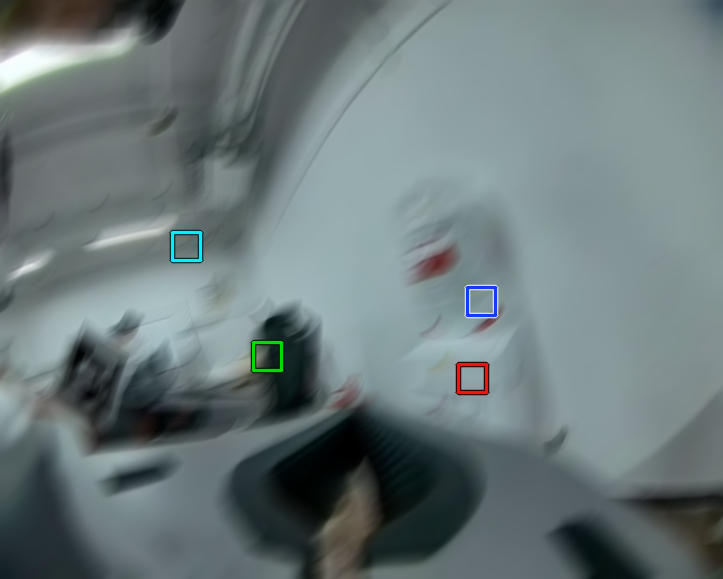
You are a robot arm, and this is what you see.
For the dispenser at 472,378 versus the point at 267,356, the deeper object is the point at 267,356.
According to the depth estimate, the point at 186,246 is 302.2 cm from the camera.
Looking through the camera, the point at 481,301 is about 51.7 cm away.
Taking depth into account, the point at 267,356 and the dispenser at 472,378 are 66.6 cm apart.
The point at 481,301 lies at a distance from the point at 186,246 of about 431.5 cm.
